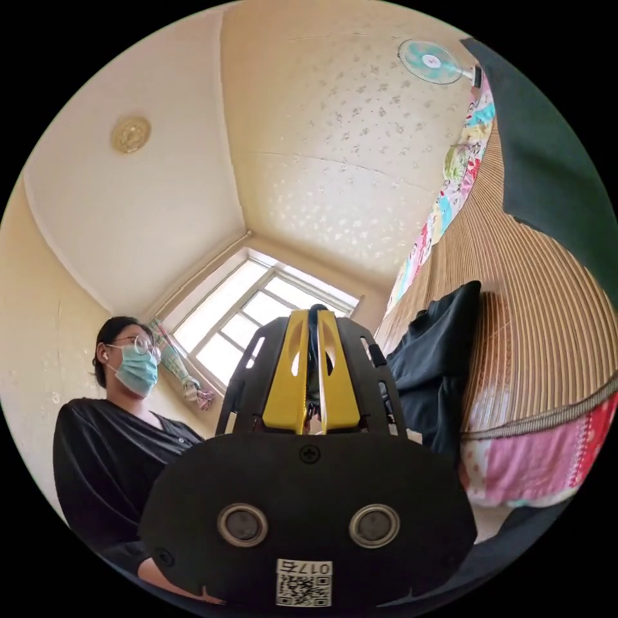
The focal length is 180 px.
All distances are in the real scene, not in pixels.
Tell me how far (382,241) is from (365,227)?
222 mm

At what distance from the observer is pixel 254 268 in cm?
288.5

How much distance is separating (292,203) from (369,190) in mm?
959

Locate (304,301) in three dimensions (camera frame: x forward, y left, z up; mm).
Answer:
(2488, 69, 187)

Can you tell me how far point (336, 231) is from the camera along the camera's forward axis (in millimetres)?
1935

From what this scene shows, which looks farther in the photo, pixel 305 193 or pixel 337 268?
pixel 337 268

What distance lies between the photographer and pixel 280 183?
1765 millimetres

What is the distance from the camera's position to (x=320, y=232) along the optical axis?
2052 millimetres

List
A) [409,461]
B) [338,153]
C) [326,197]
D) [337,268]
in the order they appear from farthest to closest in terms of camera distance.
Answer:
1. [337,268]
2. [326,197]
3. [338,153]
4. [409,461]

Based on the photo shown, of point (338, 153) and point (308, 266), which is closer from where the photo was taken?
point (338, 153)

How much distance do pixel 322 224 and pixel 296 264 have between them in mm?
710

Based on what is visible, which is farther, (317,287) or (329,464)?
(317,287)

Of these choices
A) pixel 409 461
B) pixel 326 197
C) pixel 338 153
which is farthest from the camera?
pixel 326 197

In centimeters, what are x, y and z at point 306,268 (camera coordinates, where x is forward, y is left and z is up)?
(243.7, 3.3, 64.3)

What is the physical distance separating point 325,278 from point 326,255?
30.2 cm

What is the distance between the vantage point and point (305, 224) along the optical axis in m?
2.08

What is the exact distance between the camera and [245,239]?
281.9 centimetres

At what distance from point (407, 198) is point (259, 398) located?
5.816 ft

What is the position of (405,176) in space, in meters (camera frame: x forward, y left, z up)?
(1.088, -0.784, 1.124)

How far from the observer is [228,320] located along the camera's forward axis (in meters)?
2.49

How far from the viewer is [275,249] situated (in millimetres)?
2662

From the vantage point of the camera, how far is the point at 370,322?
200.1 centimetres

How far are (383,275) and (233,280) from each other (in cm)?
226.5
